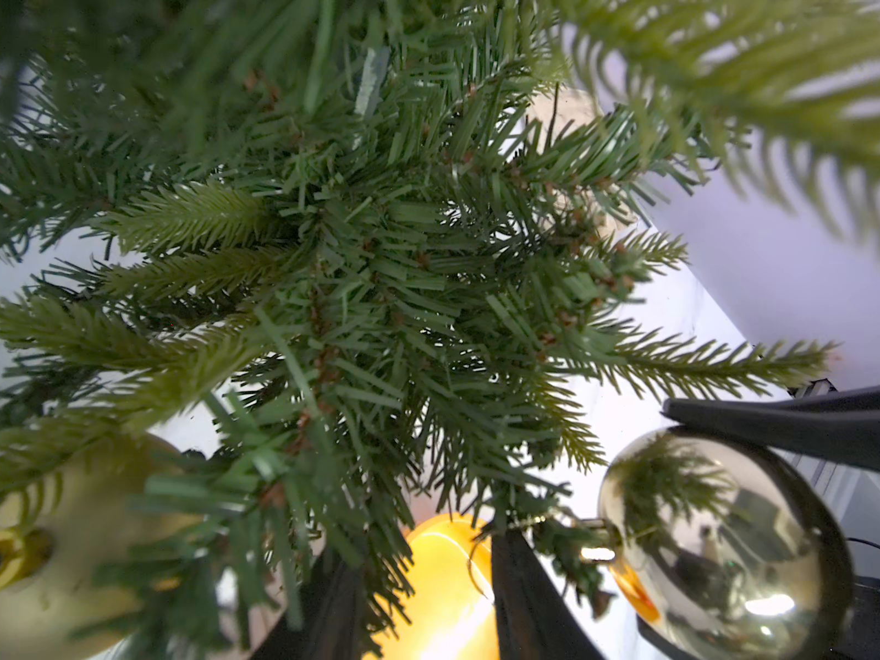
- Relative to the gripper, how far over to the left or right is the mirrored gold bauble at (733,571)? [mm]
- 72 millimeters right.
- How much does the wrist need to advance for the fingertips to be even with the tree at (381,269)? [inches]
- Roughly 1.7 inches.
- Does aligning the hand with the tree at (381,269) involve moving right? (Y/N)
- N.
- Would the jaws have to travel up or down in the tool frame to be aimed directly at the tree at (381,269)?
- Up.
